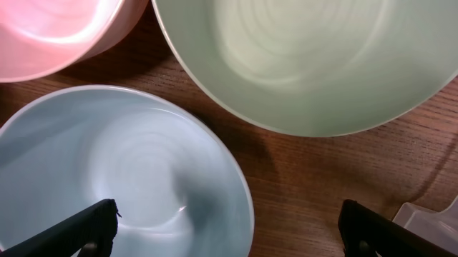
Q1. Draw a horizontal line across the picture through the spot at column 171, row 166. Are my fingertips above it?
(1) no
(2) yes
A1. 1

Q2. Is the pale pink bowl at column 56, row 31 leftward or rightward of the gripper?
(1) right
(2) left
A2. 2

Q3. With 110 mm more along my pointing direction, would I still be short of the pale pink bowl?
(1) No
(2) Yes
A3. 1

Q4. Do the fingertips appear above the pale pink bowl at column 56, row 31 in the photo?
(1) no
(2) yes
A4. 1

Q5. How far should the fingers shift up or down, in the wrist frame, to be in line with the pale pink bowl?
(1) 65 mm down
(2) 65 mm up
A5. 2

